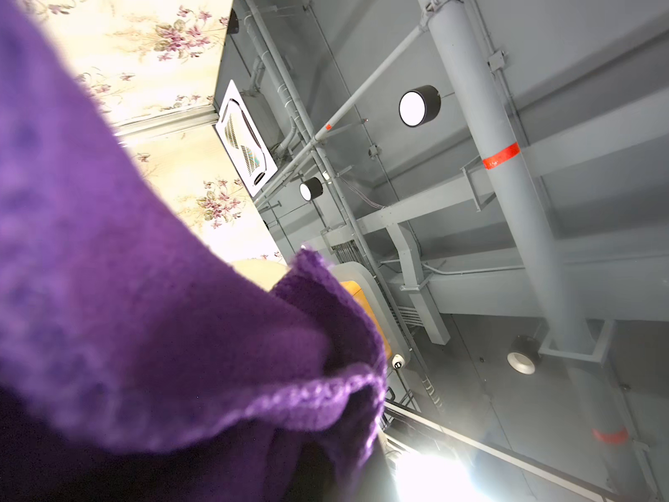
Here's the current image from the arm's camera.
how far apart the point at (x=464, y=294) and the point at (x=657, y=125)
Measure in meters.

It's about 1.42 meters.

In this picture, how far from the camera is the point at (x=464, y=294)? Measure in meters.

Its depth is about 2.25 meters.

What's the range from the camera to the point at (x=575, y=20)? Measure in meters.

Roughly 1.53 meters.

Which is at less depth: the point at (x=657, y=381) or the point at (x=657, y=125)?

That's the point at (x=657, y=125).

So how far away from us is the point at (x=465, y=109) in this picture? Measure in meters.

Its depth is about 1.35 meters.

